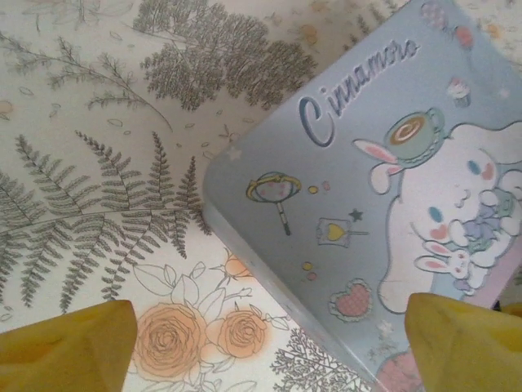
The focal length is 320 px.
As viewed from the wrist camera, by how much is the tin at pixel (367,204) above or below the gripper's line? Answer in meters. Number only. Positive means up.
0.010
What left-right shift would put the TCP in line with the tin at pixel (367,204)? Answer in meters. Number only. Use signs: + is right.
0.042
Ignoring left-right and up-down, how far ahead of the fingers along the gripper's axis is the tin at pixel (367,204)? Answer in meters. Number only.
0.050
